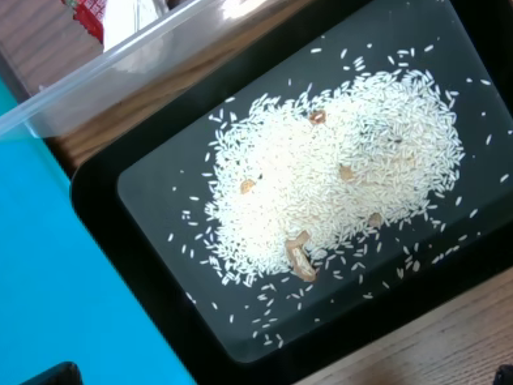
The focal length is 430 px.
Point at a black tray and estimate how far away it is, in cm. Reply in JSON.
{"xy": [127, 201], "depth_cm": 29.8}
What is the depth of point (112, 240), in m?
0.280
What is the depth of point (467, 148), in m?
0.274
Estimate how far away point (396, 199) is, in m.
0.283
